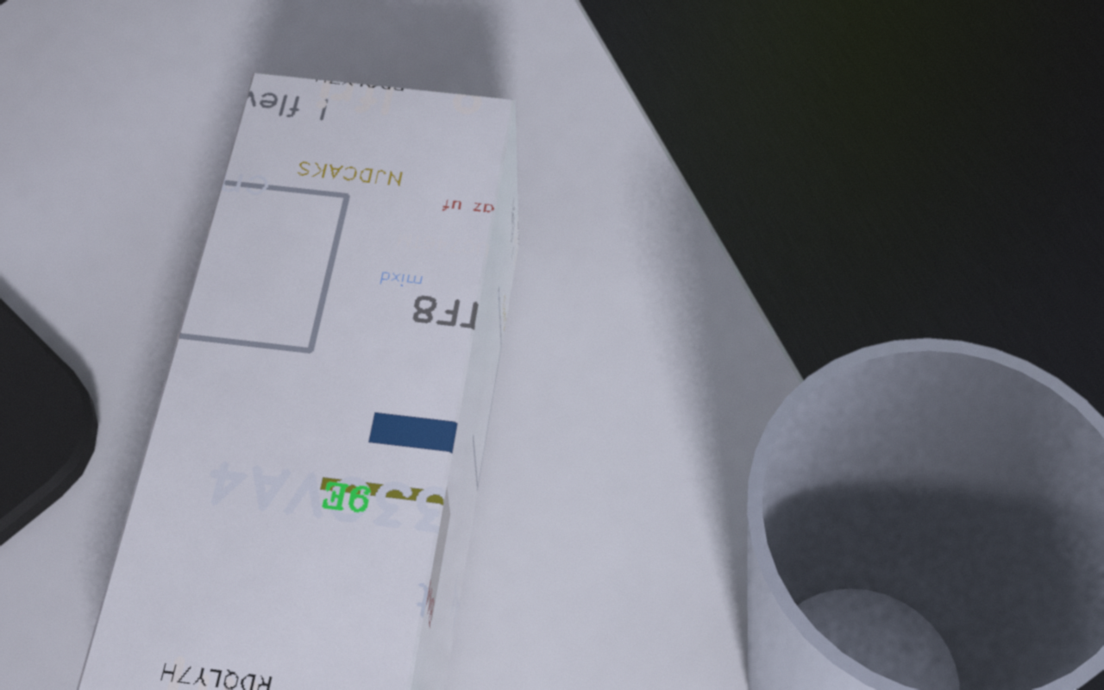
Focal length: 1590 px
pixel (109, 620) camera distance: 14 in.
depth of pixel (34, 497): 17 in.
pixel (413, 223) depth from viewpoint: 16 in.
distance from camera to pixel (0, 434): 17 in.
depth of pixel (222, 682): 13 in.
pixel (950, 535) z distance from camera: 15 in.
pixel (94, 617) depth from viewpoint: 17 in.
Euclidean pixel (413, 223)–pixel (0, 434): 5 in.
